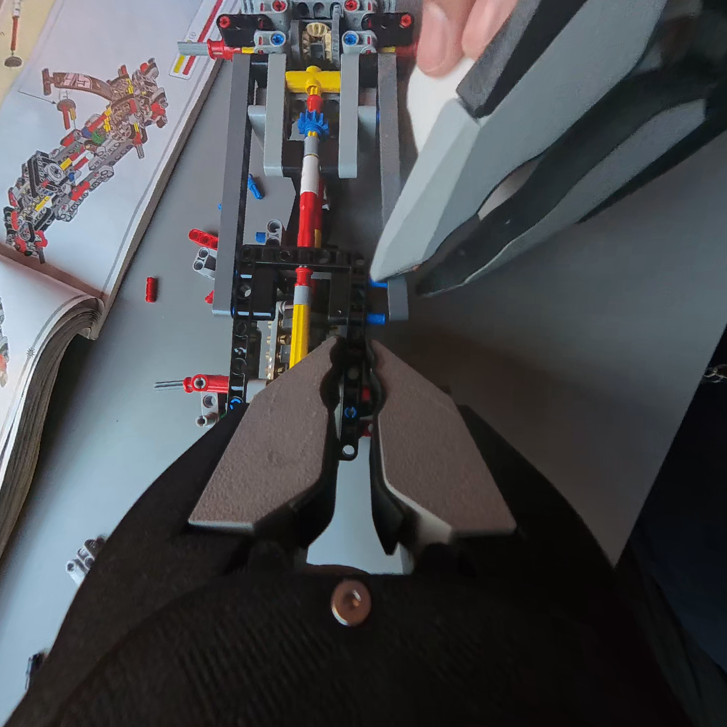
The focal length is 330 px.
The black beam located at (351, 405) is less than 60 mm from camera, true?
nope

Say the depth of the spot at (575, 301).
172 mm

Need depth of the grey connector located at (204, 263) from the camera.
195 mm

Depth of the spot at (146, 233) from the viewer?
213 mm

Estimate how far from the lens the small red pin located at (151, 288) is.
203 mm

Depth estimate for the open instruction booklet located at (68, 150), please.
223 mm

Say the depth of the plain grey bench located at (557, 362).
169 mm

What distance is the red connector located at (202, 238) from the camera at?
198 mm

